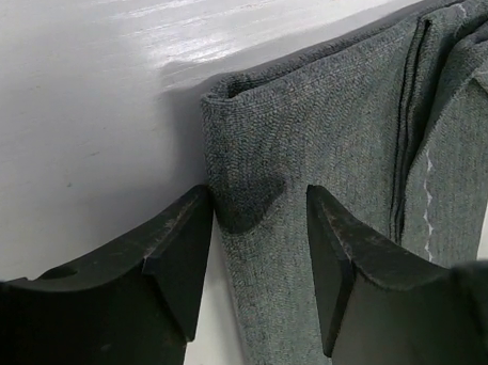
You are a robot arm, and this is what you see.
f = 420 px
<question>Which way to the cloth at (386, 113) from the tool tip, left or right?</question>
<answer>right</answer>
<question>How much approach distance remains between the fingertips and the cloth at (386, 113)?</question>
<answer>2 in</answer>
